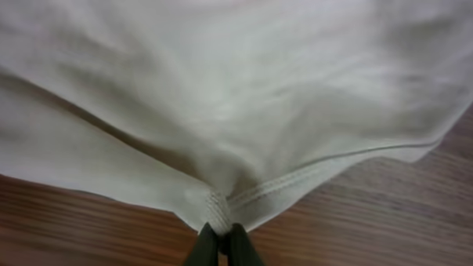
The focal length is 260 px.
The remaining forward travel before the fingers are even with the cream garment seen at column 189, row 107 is 40 millimeters.
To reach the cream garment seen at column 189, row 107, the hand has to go left.
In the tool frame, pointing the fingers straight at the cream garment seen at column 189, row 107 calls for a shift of 18 millimeters left and 37 millimeters up.
